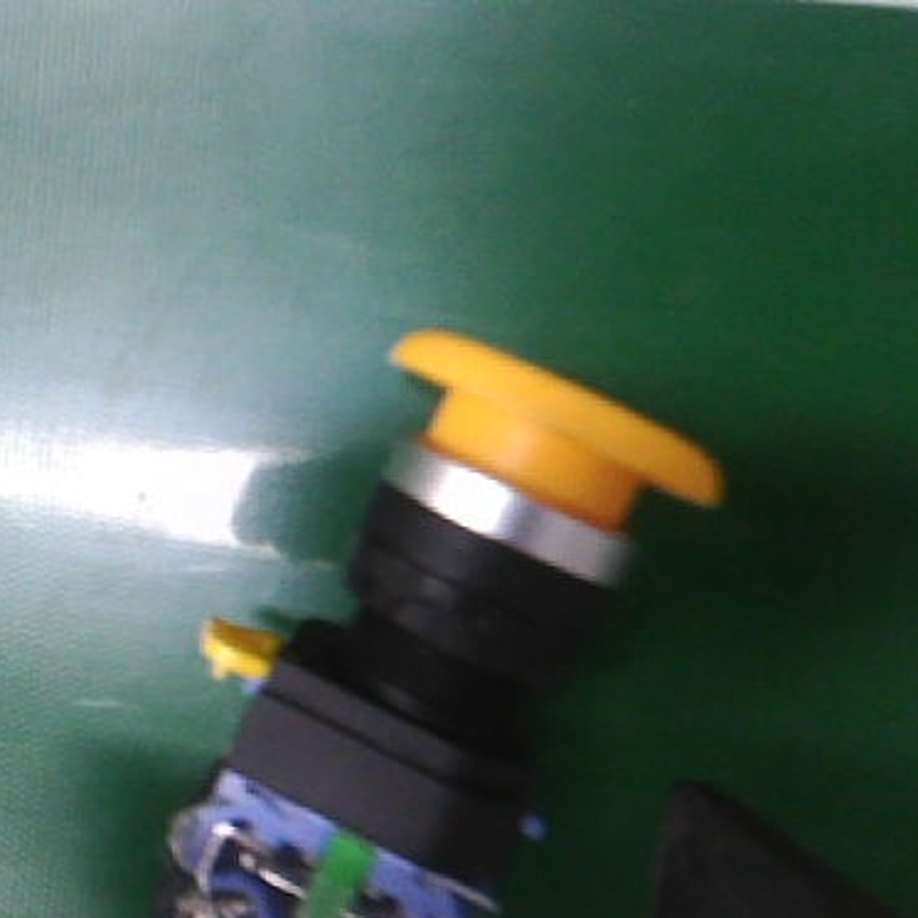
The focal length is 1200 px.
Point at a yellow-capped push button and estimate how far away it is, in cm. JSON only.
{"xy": [510, 419], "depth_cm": 12.3}
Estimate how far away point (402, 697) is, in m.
0.123
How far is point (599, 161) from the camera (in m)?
0.149
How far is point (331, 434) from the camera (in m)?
0.152
